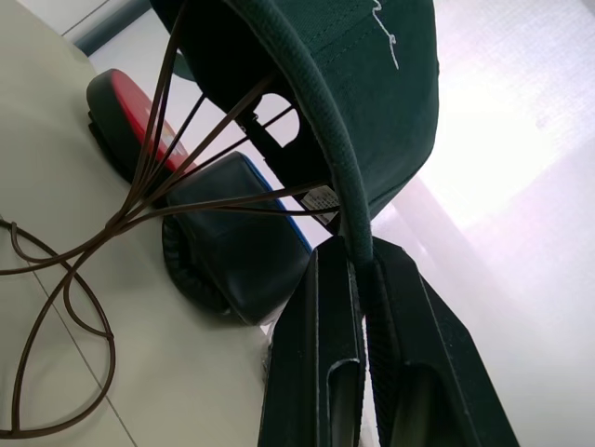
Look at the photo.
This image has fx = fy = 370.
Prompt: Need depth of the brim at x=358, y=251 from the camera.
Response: 8.1 cm.

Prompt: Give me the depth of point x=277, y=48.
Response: 7.1 cm.

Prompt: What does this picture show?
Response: It shows a black gripper pinching a dark green cap above a pale surface with brown cords and some dark padded gear on it.

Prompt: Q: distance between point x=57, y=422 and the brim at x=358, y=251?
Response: 20.5 cm.

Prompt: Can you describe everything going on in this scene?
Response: A dark green cap is held by its brim between the black jaws of a gripper, with its adjustable back opening and a loose white thread visible. Behind it, on a pale tiled surface, are dark padded items, one with a red face and another with a blue edge. Several thin brown cords fan out from a bundle on the left, and the background on the right is bright white.

